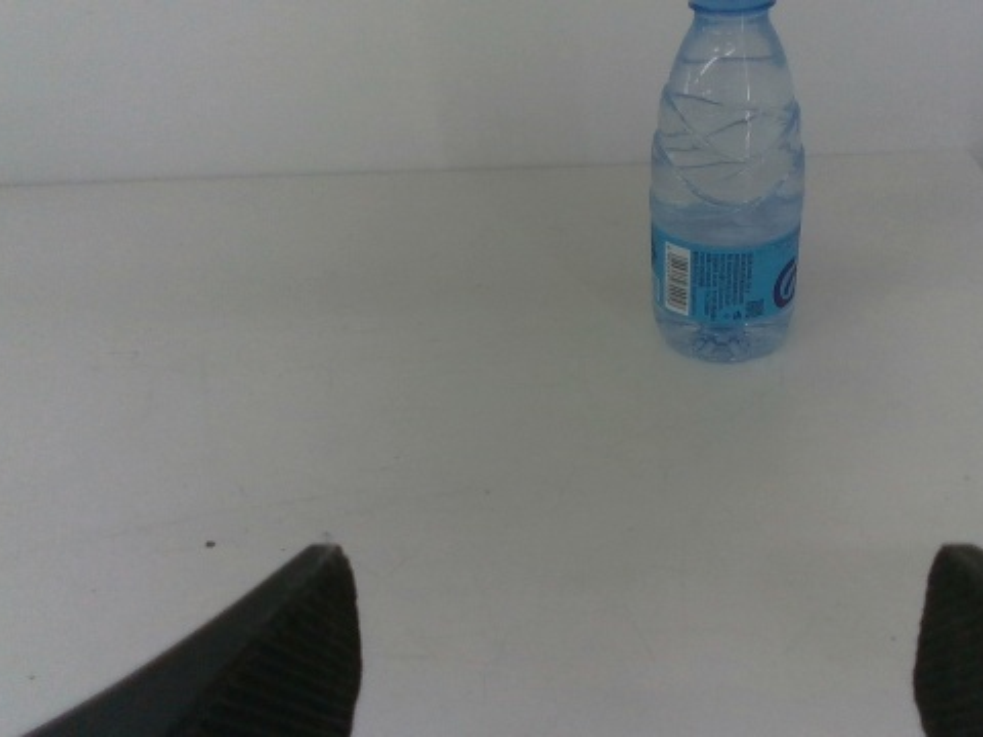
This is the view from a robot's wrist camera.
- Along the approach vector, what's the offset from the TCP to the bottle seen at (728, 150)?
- 269 millimetres.
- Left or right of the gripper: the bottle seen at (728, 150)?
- Right.
